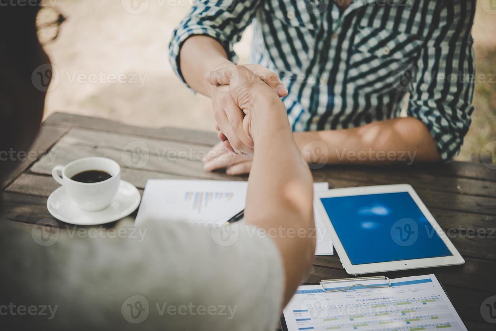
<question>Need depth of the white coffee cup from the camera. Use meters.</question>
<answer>0.722</answer>
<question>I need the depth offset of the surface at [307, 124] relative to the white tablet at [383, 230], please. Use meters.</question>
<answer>0.309</answer>
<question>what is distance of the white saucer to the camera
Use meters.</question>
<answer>0.743</answer>
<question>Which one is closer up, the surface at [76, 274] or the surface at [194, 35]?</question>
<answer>surface at [76, 274]</answer>
